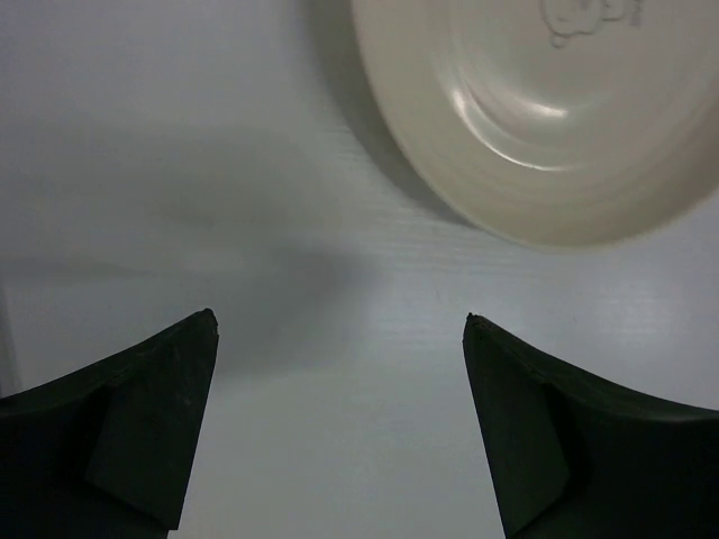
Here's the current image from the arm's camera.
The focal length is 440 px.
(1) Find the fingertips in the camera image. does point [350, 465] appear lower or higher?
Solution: lower
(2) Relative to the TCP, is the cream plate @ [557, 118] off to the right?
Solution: yes
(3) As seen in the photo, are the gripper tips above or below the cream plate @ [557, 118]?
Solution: below
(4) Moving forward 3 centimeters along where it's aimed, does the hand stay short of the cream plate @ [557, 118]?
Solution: yes
